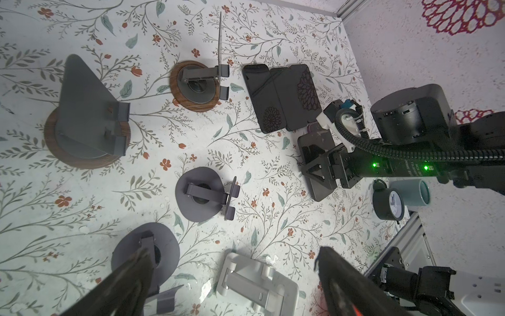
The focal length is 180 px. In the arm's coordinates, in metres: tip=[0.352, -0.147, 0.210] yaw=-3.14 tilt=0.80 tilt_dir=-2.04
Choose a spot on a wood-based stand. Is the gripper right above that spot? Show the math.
Wood-based stand: at (195, 87)
Going straight down, the gripper lands at: (179, 221)
Error right in the image ≈ 0.011 m
Error up in the image ≈ 0.213 m
Image right, in the arm's axes = (cos(yaw), sin(yaw)) = (cos(-3.14), sin(-3.14)) = (-1.000, -0.002)
Image up, in the arm's axes = (-sin(yaw), cos(yaw)) = (0.002, -1.000)
Move = error right × image right + error up × image up = 0.011 × (-1.000, -0.002) + 0.213 × (0.002, -1.000) = (-0.011, -0.213) m
Goal = tip + move = (0.352, -0.147) + (-0.011, -0.213) = (0.341, -0.360) m
Length of the move = √((-0.011)² + (-0.213)²) = 0.213 m
Lined up (within 0.02 m)? 0.213 ≥ 0.02, so no
